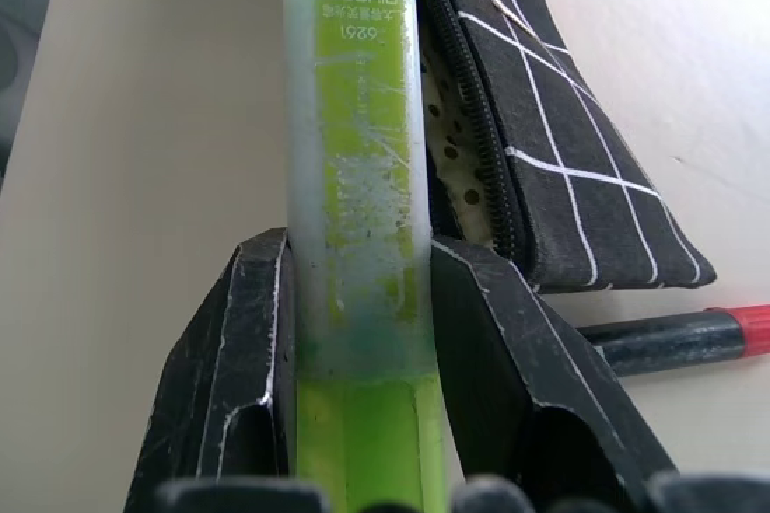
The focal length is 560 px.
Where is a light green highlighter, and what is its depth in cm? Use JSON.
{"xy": [350, 119], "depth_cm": 9.6}
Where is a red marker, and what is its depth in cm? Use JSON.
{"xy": [675, 337], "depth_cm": 17.6}
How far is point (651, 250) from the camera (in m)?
0.164
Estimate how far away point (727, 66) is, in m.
0.253
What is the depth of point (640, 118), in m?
0.235
